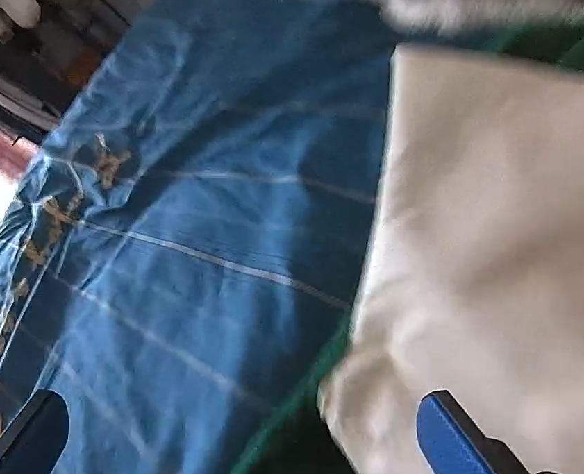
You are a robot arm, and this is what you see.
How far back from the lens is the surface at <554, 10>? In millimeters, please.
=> Roughly 239 millimeters.
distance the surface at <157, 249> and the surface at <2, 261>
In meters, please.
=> Roughly 0.288 meters.
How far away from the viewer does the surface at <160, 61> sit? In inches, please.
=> Roughly 17.5 inches.
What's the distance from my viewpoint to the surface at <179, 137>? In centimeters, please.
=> Roughly 35.0 centimeters.
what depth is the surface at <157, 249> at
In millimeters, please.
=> Roughly 295 millimeters.
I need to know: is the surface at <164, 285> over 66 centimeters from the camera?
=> No.
